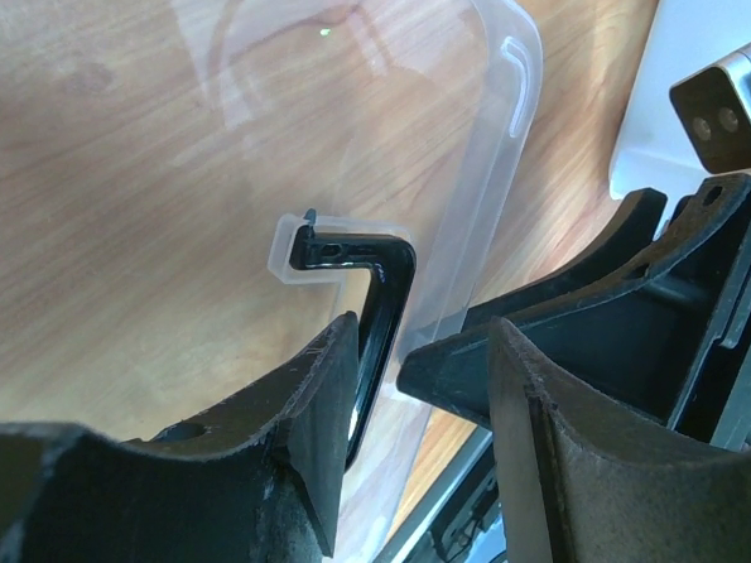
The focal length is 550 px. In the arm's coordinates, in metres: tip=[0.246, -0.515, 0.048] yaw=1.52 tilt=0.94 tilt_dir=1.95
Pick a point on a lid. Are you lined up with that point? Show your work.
Lid: at (139, 102)
Where the gripper would land, going straight down: (332, 283)
Error right in the picture: about -0.045 m
Error up in the picture: about 0.065 m
Picture right, in the arm's axes = (cos(yaw), sin(yaw)) = (cos(1.52), sin(1.52)) = (0.051, 0.999)
Picture up, in the arm's axes = (-sin(yaw), cos(yaw)) = (-0.999, 0.051)
Move = error right * picture right + error up * picture up = -0.045 * (0.051, 0.999) + 0.065 * (-0.999, 0.051) = (-0.067, -0.042) m
Target = tip + move = (0.246, -0.515) + (-0.067, -0.042) = (0.179, -0.557) m
Length of the move = sqrt((-0.067)^2 + (-0.042)^2) = 0.079 m
Lined up (within 0.02 m)? 0.079 >= 0.02, so no
